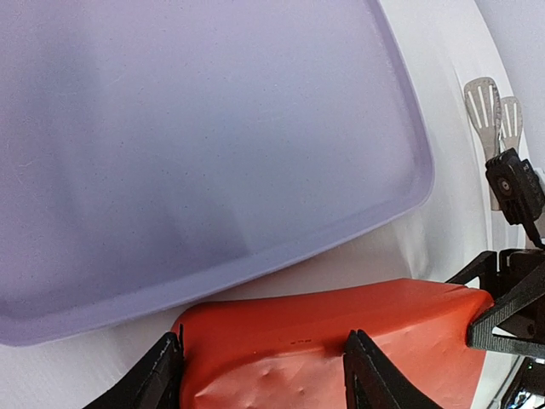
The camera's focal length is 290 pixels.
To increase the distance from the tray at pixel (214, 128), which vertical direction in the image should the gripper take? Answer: Down.
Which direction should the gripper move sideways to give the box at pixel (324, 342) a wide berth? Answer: Left.
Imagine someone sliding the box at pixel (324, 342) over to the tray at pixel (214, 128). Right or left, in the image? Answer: Left.
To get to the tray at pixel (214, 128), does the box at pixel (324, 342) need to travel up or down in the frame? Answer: Up.
